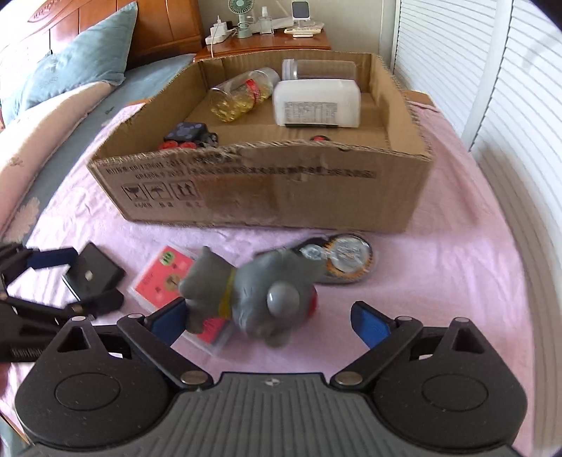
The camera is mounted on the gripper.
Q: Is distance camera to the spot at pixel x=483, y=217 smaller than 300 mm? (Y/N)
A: Y.
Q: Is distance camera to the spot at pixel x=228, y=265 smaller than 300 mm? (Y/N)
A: Y.
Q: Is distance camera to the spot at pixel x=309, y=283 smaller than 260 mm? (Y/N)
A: Y.
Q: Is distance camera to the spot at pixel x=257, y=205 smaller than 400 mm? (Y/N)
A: Y.
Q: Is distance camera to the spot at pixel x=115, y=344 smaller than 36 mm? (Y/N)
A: N.
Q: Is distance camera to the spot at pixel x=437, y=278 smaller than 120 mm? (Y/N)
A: N.
